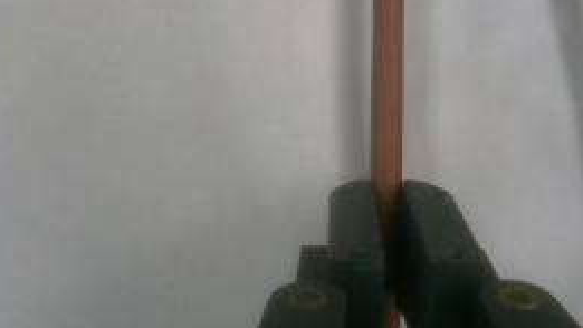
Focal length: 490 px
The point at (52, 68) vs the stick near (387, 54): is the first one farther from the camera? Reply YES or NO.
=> YES
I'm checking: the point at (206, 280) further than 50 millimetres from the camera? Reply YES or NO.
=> YES
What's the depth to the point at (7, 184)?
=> The camera is 122 millimetres from the point at (7, 184).
